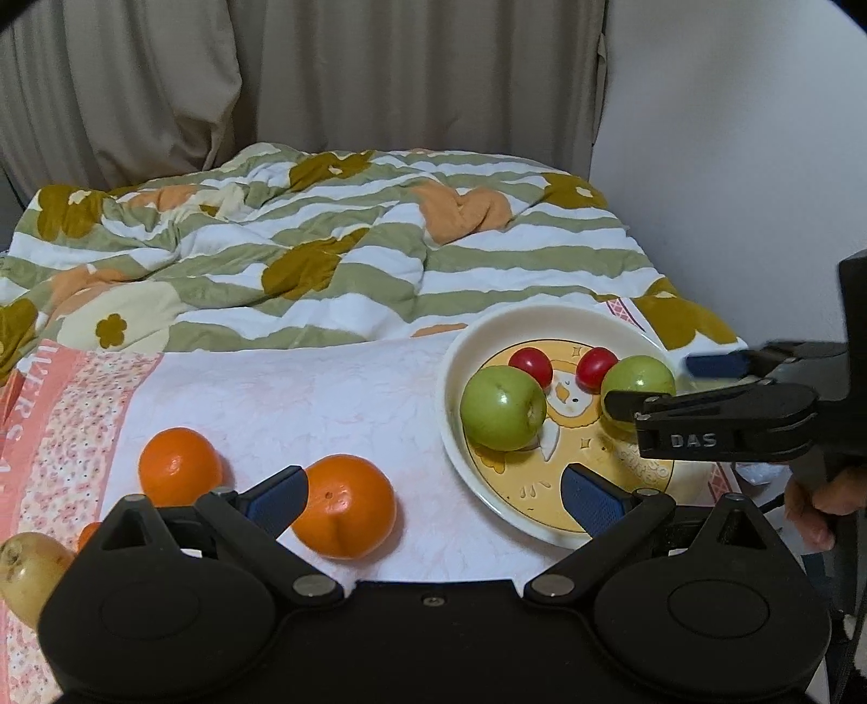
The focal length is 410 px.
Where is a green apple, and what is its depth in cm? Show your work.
Position in the image: (504, 409)
Opposite edges: (463, 393), (542, 423)
Apparent size = sqrt((542 - 463)^2 + (423 - 393)^2) = 85 px
Actual size: about 5.2 cm
Distance = focal length * actual size / apparent size = 410 * 5.2 / 85 = 25.1 cm
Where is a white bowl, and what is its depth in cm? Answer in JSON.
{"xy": [519, 324], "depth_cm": 31.1}
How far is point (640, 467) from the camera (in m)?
0.253
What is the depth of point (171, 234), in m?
0.710
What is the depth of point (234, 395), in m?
0.284
